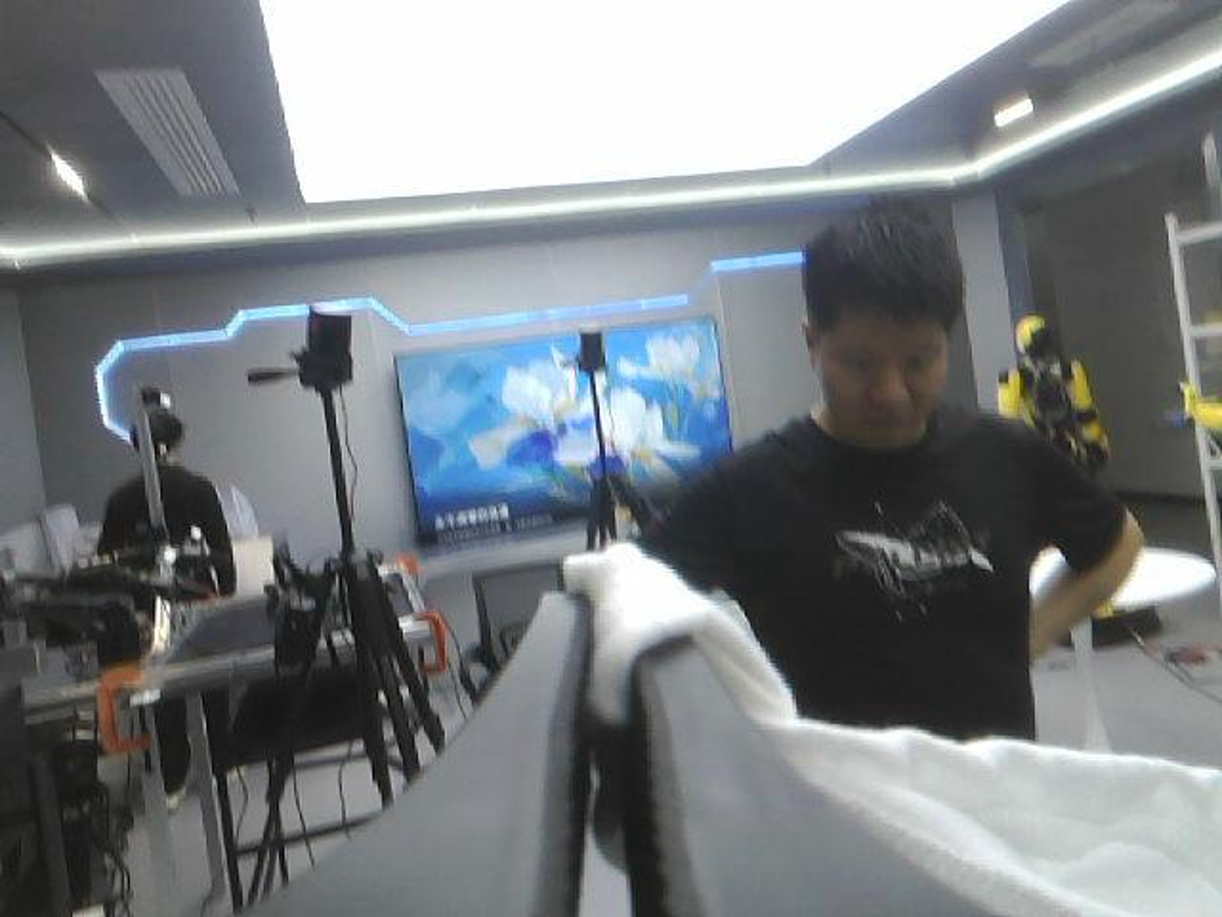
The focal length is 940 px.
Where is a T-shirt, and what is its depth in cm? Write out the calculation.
Position in the image: (875, 568)
Edge pixels: (702, 480), (1028, 619)
Span in pixels = sqrt((1028 - 702)^2 + (619 - 480)^2) = 354 px
True span: about 36.9 cm
Depth = focal length * true span / span in pixels = 940 * 36.9 / 354 = 98.0 cm
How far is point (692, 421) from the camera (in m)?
4.466
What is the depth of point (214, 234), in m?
4.219
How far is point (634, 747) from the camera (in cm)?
9.2
